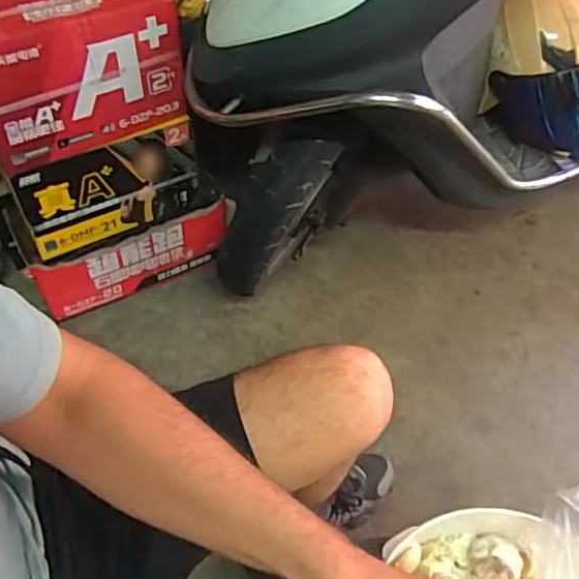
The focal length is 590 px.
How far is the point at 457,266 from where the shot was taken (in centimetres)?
138.0

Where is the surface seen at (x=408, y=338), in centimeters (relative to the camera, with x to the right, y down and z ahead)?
(24.5, 10.1, 122.9)

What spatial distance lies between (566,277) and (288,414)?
1.07 meters

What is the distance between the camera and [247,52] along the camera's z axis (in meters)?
0.83

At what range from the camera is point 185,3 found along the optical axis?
4.324 feet

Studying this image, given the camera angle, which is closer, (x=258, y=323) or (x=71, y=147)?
(x=71, y=147)

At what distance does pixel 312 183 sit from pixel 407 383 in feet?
1.50

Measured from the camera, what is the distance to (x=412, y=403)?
1137mm

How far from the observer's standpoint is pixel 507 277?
1357 mm

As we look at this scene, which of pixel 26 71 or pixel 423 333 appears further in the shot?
pixel 423 333

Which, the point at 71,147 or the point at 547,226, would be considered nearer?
the point at 71,147

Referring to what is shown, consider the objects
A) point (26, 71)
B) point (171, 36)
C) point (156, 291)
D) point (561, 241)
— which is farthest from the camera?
point (561, 241)

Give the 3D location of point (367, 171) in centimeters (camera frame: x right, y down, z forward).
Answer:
(13.9, -21.1, 105.7)

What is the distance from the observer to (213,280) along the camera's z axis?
130.5 cm

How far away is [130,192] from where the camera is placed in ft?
3.54

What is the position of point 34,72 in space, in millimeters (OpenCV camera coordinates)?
(-363, -308, 825)

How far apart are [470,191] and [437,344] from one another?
0.34m

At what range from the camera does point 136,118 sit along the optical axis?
3.212 ft

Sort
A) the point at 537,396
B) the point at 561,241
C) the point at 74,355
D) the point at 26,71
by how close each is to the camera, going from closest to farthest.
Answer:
the point at 74,355 < the point at 26,71 < the point at 537,396 < the point at 561,241

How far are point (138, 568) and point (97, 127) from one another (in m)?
0.68

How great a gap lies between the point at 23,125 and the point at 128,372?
2.049 feet

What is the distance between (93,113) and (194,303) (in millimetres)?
480

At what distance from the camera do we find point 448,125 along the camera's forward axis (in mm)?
825
